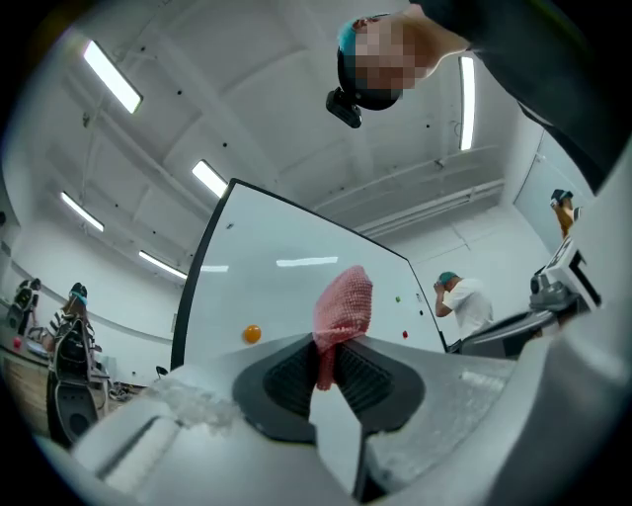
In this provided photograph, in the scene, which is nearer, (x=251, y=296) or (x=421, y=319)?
(x=251, y=296)

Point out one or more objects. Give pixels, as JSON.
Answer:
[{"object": "pink cloth", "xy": [345, 307]}]

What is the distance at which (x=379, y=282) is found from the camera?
588 millimetres

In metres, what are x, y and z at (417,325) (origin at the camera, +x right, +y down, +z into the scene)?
(0.466, 0.325, 0.599)

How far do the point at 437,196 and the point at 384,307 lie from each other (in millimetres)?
2939

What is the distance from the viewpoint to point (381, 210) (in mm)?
2662

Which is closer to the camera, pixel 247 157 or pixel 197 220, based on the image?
pixel 247 157

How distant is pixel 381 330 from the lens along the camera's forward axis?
1.406 ft

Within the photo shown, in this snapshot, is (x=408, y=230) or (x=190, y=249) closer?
(x=408, y=230)

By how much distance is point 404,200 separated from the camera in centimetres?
254.8

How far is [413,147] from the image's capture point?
6.584 feet

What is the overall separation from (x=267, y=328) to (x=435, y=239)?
2777 millimetres

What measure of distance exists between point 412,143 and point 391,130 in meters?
0.479

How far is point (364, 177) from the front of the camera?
2.483m

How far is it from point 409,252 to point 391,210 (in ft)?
2.956

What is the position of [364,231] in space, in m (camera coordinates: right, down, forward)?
(0.703, -0.394, 2.220)

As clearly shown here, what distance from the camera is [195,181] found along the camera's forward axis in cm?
190.1

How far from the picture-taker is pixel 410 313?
24.19 inches
